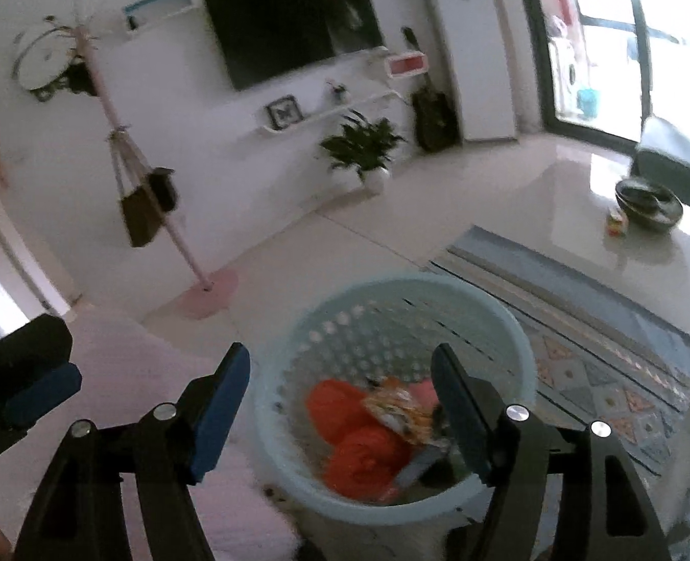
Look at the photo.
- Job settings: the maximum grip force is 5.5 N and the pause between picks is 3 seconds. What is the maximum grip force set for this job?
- The maximum grip force is 5.5 N.
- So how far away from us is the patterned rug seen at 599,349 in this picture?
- ~0.42 metres
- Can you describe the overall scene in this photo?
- This is a home interior with a shiny tiled floor, pale walls and a large dark screen mounted on the wall. A leafy plant, a guitar and a stand with bags hanging from it are in the background. Black gripper fingers reach in from the bottom, in front of a round basket with colourful items inside.
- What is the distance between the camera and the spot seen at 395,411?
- ~0.31 metres
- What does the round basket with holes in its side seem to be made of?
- Light-coloured plastic
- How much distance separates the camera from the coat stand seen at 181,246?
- ~1.44 metres
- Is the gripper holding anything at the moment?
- No, nothing can be seen held between its black fingers.
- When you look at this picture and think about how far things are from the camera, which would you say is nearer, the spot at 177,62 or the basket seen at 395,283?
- the basket seen at 395,283
